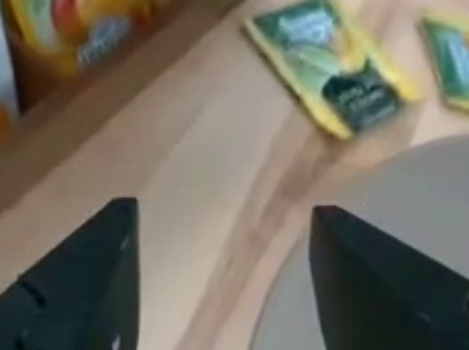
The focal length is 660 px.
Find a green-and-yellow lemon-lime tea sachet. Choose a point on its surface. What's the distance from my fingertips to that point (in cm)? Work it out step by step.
Where the fingertips would meet: at (236, 231), depth ≈ 11.0 cm
Green-and-yellow lemon-lime tea sachet: at (353, 90), depth ≈ 32.1 cm
Forward = object depth - fingertip depth = 32.1 - 11.0 = 21.1 cm
Right of the fingertips ≈ 7.7 cm
Down from the fingertips ≈ -3.1 cm
Total distance = sqrt(forward^2 + right^2 + down^2) = sqrt(21.1^2 + 7.7^2 + (-3.1)^2) = 22.7 cm
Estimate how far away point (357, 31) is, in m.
0.349
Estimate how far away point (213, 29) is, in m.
0.320
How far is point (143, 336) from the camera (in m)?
0.230
